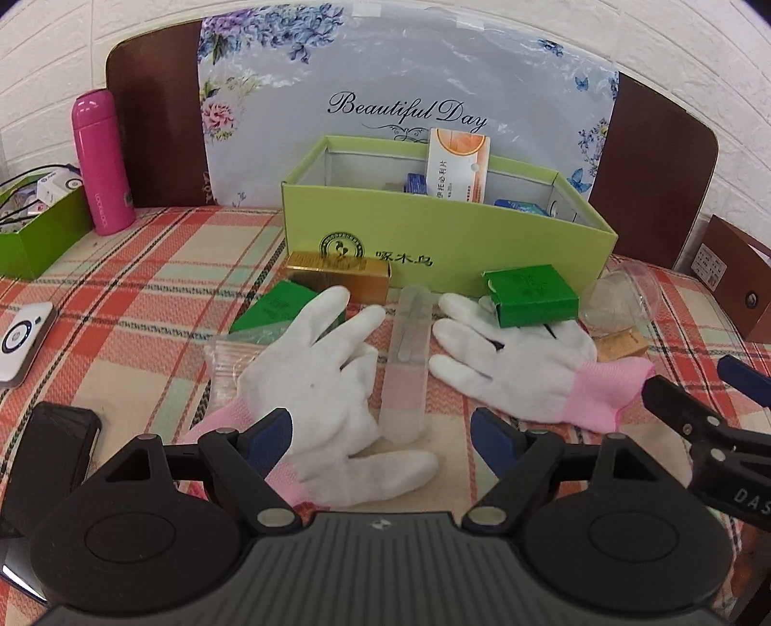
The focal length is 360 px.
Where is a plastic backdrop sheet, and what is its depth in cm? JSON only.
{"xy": [285, 74], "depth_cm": 30.5}
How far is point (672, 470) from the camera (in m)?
0.191
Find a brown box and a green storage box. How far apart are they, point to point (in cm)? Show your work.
Brown box: pixel (365, 277), depth ≈ 27.1 cm
Green storage box: pixel (437, 244), depth ≈ 27.2 cm
Offset across the image ≈ 6.2 cm
Depth offset = 27.2 − 27.1 = 0.1 cm
Straight-line distance = √(offset across the image² + depth offset²) = √(6.2² + 0.1²) = 6.2 cm
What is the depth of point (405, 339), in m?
0.265
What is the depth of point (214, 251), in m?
0.327
